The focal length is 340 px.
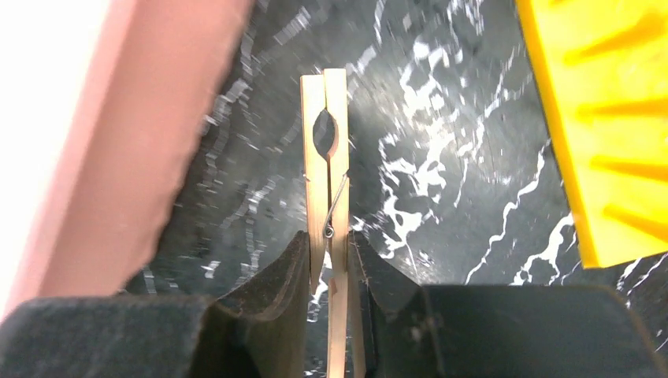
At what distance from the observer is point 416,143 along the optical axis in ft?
0.745

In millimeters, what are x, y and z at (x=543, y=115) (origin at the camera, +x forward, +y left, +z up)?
(215, -133, 49)

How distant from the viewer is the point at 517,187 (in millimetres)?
225

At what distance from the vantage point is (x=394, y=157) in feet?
0.756

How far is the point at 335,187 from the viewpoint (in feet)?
0.446

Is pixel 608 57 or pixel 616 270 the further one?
pixel 616 270

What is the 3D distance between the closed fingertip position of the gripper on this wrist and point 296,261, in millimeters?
47

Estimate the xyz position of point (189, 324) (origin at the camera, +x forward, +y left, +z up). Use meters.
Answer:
(0.032, 0.014, -0.012)

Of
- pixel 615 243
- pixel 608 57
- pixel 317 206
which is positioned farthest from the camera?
pixel 615 243

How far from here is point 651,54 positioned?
0.610 ft

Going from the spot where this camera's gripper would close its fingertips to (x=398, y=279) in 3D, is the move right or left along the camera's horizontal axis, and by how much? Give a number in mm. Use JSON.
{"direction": "right", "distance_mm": 25}

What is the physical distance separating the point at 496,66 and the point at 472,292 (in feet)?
0.718

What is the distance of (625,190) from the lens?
0.204 meters

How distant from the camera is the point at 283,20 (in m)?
0.222

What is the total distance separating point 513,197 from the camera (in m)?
0.226

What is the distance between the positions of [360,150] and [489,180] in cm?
8.8

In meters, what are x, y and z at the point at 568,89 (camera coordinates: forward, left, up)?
(0.198, -0.137, 0.060)

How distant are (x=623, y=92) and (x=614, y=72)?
0.013 meters

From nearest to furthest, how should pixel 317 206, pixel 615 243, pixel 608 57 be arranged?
pixel 317 206 → pixel 608 57 → pixel 615 243

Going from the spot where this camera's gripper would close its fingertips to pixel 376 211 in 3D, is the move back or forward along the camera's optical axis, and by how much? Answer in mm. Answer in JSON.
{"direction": "forward", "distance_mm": 89}

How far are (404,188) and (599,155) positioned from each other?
0.117m

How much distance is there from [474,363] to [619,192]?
0.238 m

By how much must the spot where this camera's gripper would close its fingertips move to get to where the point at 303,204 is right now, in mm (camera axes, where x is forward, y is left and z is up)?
(94, 14, 9)

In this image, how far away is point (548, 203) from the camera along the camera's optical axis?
225 millimetres

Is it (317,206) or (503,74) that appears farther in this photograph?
(503,74)

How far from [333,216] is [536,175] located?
0.159 meters
